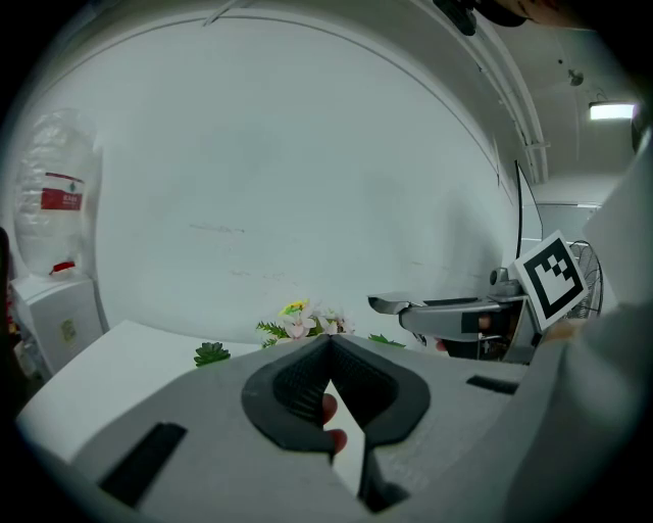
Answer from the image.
measured depth of pixel (228, 308):
39.7 cm.
pixel (429, 215) z distance from camera:
60.7 cm.
estimated depth of pixel (340, 214):
47.4 cm.
pixel (406, 246) ↔ pixel (370, 233) distance:
18.4 cm.
